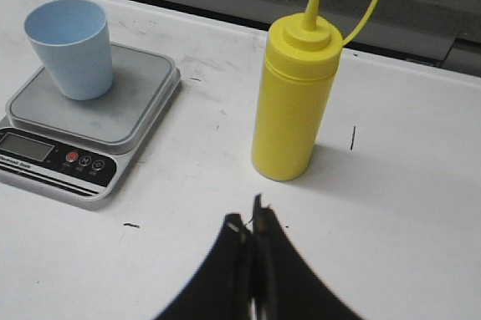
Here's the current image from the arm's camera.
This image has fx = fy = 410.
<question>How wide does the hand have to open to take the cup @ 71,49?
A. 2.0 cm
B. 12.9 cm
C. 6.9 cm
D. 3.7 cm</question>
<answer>C</answer>
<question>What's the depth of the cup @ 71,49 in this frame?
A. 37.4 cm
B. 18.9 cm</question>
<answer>A</answer>
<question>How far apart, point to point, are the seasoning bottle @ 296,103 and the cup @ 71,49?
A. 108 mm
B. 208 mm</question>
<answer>B</answer>
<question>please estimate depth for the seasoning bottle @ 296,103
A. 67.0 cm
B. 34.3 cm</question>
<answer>B</answer>
